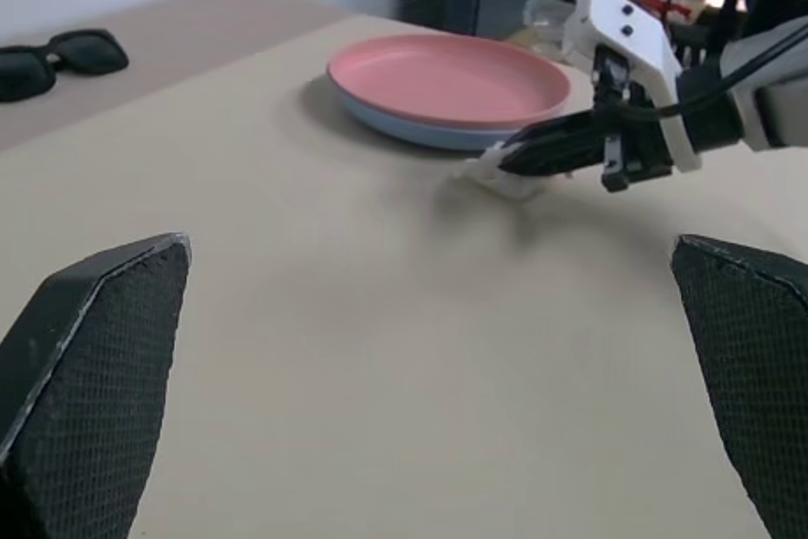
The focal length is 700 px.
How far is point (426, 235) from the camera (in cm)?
39.9
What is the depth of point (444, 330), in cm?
32.7
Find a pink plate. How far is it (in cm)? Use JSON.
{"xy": [442, 80], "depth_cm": 60.1}
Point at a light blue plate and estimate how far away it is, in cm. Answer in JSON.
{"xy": [419, 132], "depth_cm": 47.1}
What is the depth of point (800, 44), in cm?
34.3
